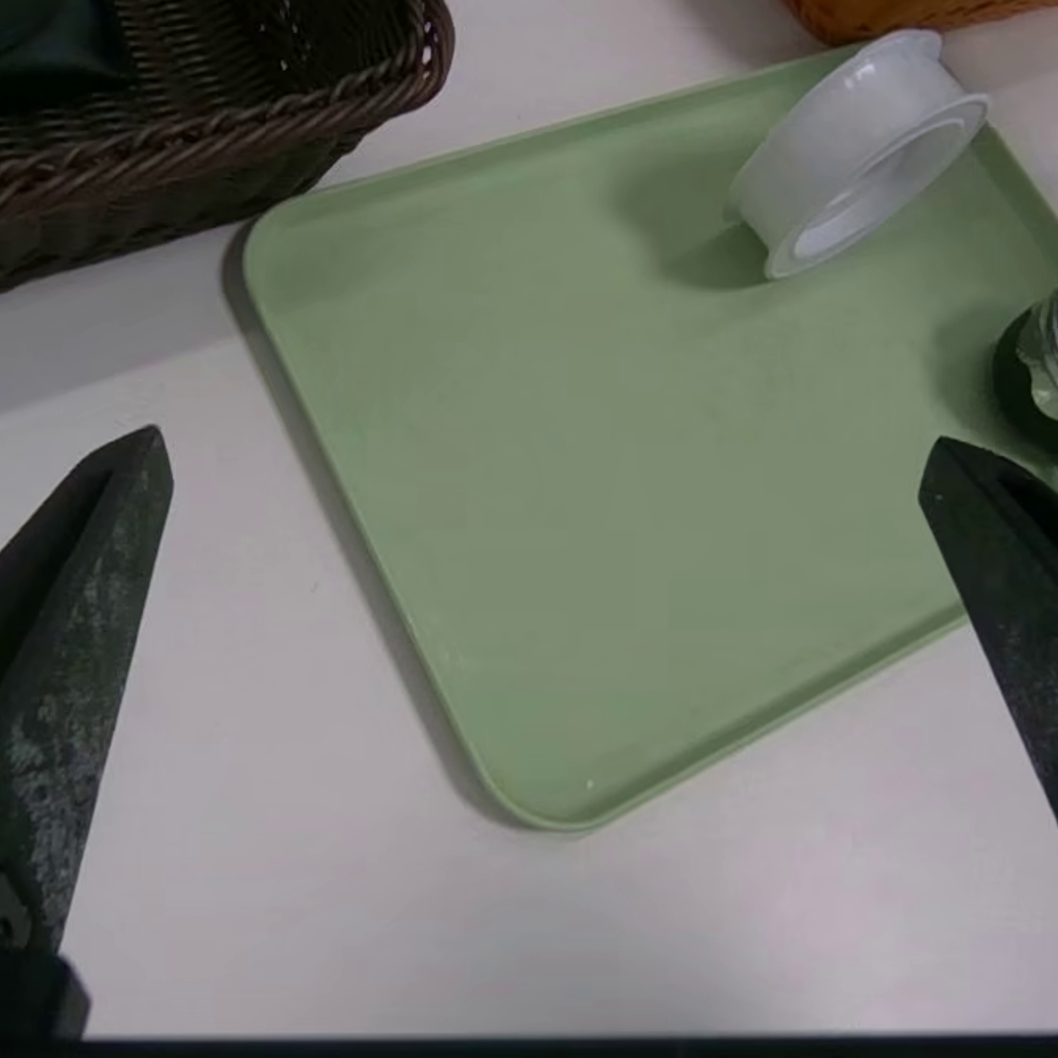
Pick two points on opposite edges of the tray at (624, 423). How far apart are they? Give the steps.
Physical span ≈ 27.0 cm
Edge pixels: (593, 119), (856, 677)
Span in the image = √((856 − 593)² + (677 − 119)²) = 617 px
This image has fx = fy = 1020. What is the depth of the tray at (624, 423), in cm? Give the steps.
Distance from the camera = focal length × physical span ÷ span in the image = 1020 × 27.0 ÷ 617 = 44.6 cm
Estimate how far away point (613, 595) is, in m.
0.39
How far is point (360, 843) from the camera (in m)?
0.34
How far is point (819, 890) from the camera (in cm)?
36.2
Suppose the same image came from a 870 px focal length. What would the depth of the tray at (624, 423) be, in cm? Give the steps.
Distance from the camera = focal length × physical span ÷ span in the image = 870 × 27.0 ÷ 617 = 38.1 cm
